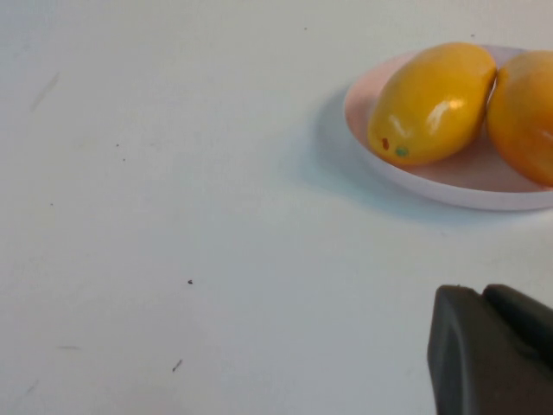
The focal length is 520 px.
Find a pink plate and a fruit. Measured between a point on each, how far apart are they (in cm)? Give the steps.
Pink plate: at (475, 179), depth ≈ 32.0 cm
Fruit: at (427, 116), depth ≈ 29.7 cm
Offset in the image plane ≈ 5.0 cm
Depth offset = 32.0 − 29.7 = 2.3 cm
Total distance = √(offset in the image plane² + depth offset²) = √(5.0² + 2.3²) = 5.5 cm
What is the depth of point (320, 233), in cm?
30.7
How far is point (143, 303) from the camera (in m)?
0.28
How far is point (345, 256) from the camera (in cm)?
29.2
